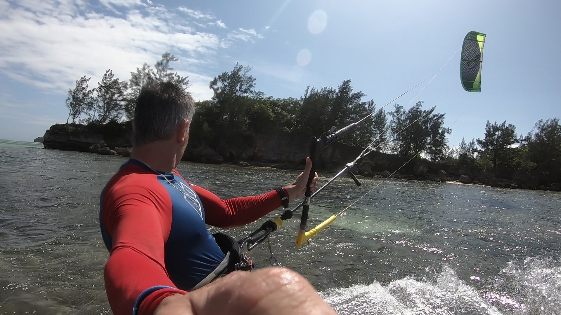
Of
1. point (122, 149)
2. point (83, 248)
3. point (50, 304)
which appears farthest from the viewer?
point (122, 149)

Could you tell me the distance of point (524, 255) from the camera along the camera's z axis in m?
6.73

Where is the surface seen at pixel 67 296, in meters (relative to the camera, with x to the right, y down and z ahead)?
(-2.44, 1.59, 3.54)

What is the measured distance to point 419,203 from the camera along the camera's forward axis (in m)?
14.7

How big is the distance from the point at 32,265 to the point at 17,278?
1.54 ft

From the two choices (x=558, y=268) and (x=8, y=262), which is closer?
(x=8, y=262)

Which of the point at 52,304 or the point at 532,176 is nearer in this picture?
the point at 52,304

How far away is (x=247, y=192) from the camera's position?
12.6 metres

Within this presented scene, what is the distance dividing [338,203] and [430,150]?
52.7m

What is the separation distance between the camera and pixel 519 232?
937 cm

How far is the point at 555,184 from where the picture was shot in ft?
140

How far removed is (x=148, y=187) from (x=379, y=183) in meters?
28.3

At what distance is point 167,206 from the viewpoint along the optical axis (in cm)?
167

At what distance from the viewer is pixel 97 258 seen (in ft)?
15.5

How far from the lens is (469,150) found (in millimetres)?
59719

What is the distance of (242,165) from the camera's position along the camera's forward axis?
1517 inches

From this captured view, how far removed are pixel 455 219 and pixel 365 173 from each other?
3091cm

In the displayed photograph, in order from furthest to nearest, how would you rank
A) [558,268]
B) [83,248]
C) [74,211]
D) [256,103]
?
1. [256,103]
2. [74,211]
3. [558,268]
4. [83,248]

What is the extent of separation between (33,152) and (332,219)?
114ft

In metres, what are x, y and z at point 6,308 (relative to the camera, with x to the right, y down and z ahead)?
(-2.80, 1.55, 3.15)

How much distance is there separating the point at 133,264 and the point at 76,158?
30.0 meters

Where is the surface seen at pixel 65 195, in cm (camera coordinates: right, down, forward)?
(-618, 110, 887)

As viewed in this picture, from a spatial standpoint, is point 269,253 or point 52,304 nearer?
point 52,304
